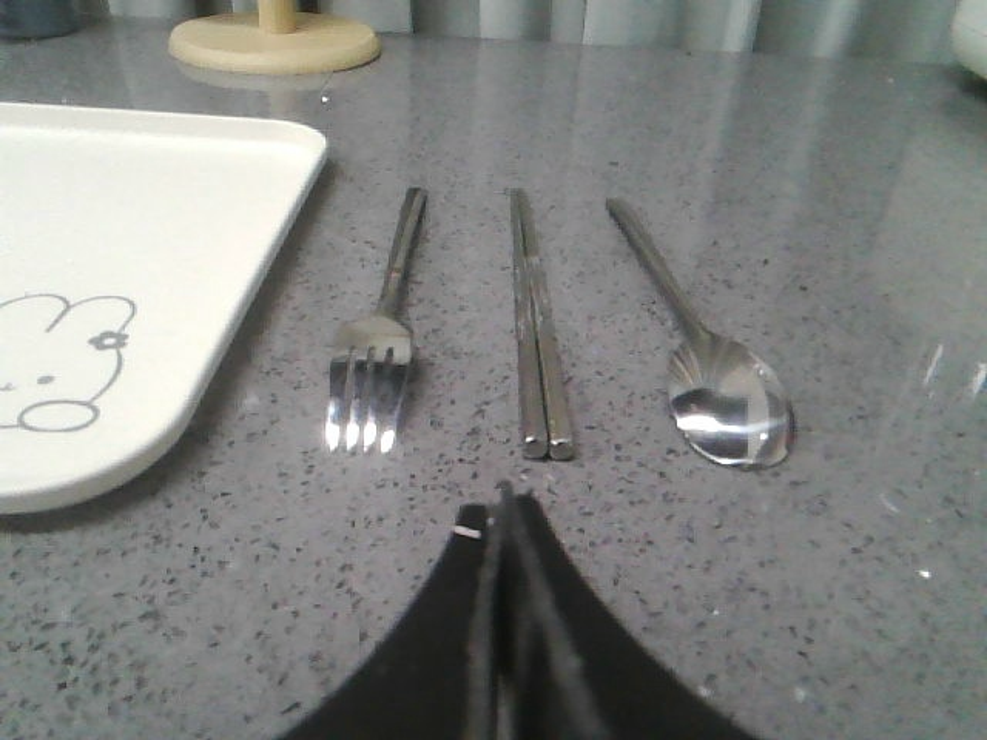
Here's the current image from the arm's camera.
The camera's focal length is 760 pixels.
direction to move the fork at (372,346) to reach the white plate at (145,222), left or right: left
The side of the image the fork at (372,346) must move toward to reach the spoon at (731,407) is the right.
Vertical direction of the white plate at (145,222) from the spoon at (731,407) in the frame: up
